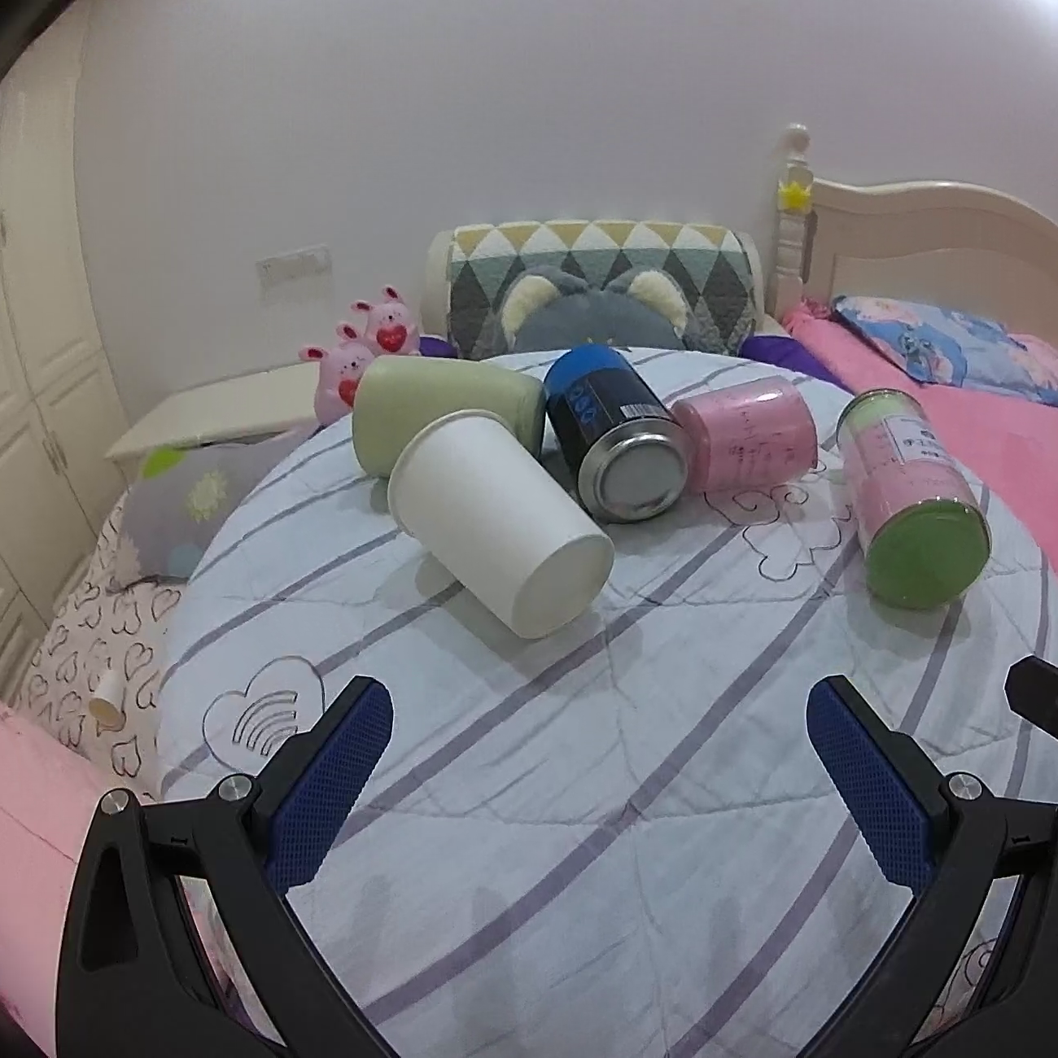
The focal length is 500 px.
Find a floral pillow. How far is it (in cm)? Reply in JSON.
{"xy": [184, 497], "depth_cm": 79.0}
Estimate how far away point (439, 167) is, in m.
0.910
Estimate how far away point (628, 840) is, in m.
0.139
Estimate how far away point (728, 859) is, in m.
0.132
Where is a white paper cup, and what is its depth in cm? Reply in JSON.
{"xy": [465, 490], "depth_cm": 19.3}
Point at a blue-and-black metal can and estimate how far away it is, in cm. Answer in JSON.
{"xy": [627, 453], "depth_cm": 23.7}
